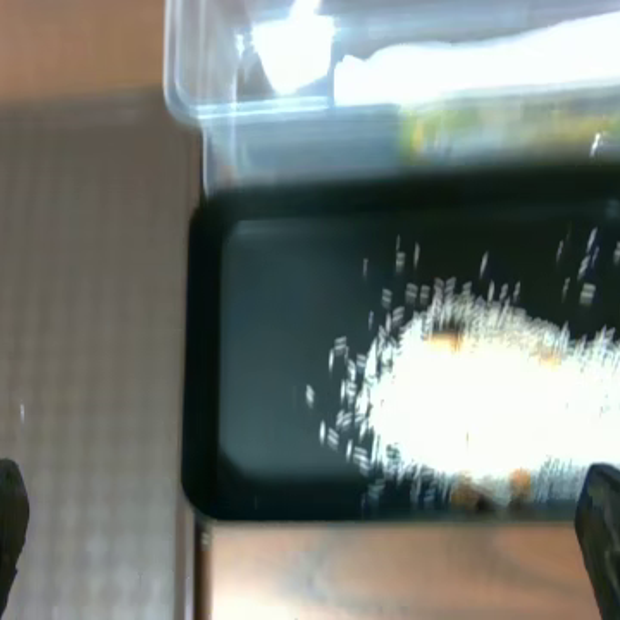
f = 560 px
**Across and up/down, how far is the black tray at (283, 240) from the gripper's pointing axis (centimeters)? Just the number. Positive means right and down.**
(-0.9, 3.7)

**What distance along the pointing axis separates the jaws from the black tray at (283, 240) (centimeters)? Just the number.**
26.7

